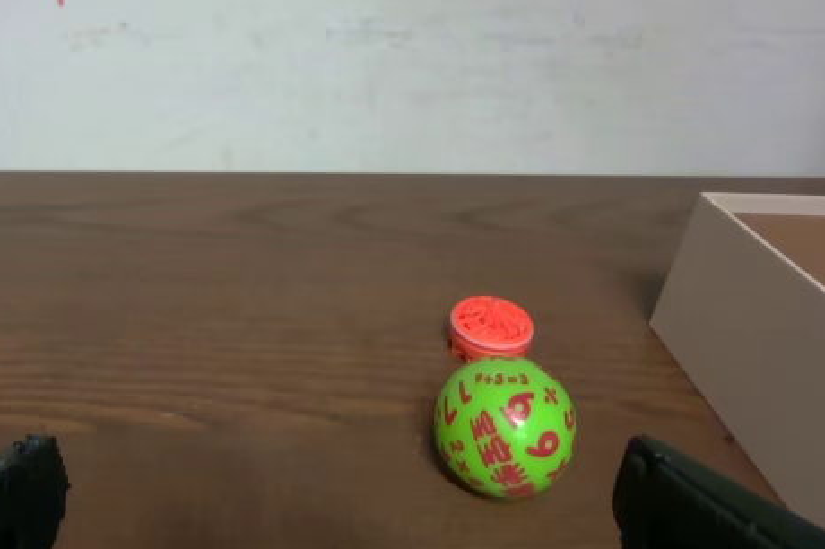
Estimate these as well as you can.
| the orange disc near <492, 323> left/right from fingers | 10.2 centimeters right. |
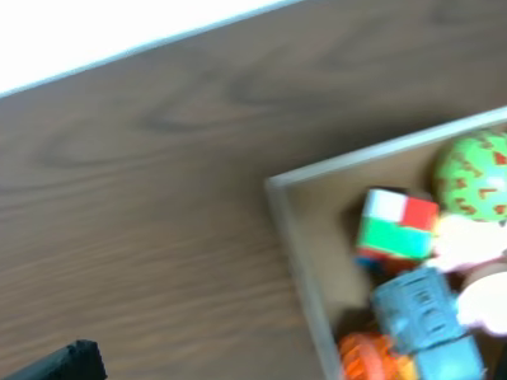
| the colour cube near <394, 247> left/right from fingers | 7.7 centimeters right. |
